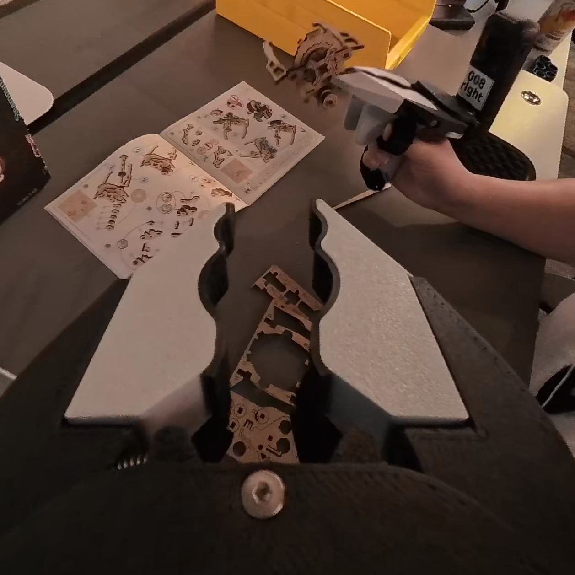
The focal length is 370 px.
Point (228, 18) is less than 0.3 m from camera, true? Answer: no
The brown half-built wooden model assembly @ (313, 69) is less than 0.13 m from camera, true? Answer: no
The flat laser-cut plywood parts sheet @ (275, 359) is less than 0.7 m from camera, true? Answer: yes
